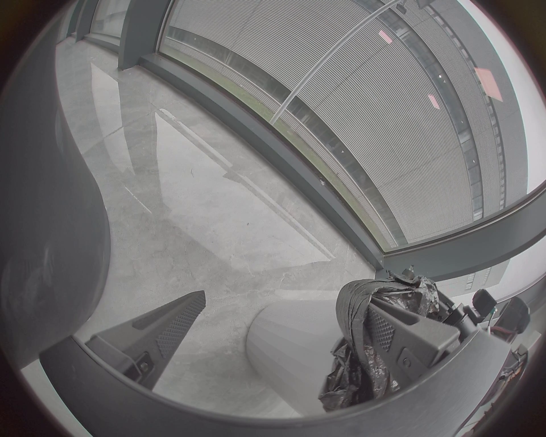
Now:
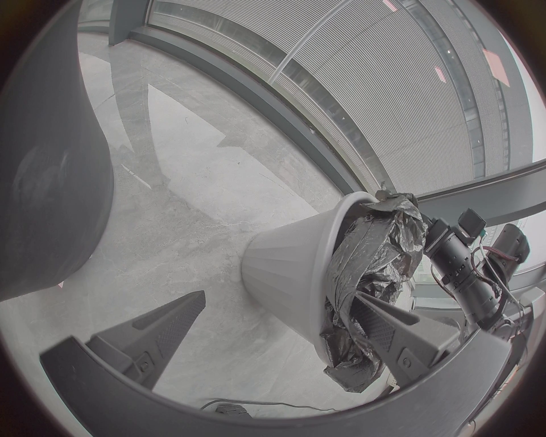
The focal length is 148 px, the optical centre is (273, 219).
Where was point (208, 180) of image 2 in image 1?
[214, 245]
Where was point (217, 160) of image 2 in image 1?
[225, 221]
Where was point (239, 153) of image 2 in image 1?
[248, 212]
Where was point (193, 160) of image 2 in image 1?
[198, 221]
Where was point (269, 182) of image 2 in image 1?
[279, 243]
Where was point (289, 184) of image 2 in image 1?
[299, 243]
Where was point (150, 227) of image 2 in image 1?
[152, 298]
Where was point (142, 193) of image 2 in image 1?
[142, 259]
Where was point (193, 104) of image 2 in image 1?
[200, 153]
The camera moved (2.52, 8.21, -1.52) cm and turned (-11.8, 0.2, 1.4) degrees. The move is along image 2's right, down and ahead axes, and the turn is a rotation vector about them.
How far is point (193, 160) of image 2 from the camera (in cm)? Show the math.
Same point in image 1: (198, 221)
Lens distortion: too large to triangulate
Depth ≈ 28.8 cm
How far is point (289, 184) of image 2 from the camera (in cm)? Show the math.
Same point in image 1: (299, 243)
Lens distortion: small
Corrected for the turn = (299, 243) rotated by (11.8, -0.2, -1.4) degrees = (298, 212)
Disparity in y = 212 − 184 = 28 px
Pixels from centre = 212 − 219 = -7 px
Depth = (focal length × move down − pixels from centre × move ahead) ÷ disparity = (148 × 8.21 − (-7) × (-1.52)) ÷ 28 = (1215.08 − 10.64) ÷ 28 = 1204.44 ÷ 28 = 43.0 cm
